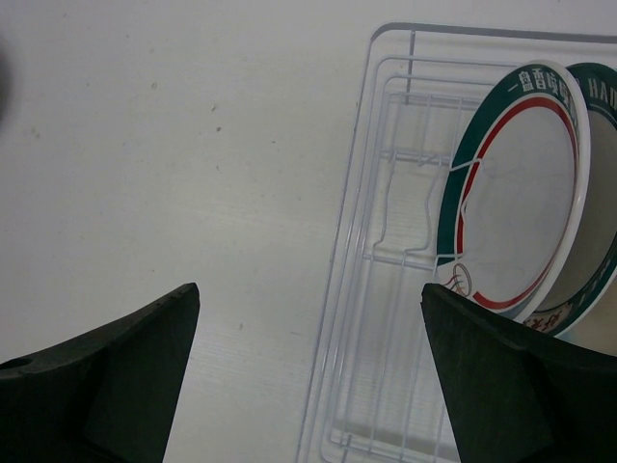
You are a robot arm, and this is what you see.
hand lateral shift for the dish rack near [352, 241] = Right 4.5 cm
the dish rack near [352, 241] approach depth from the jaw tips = 18.4 cm
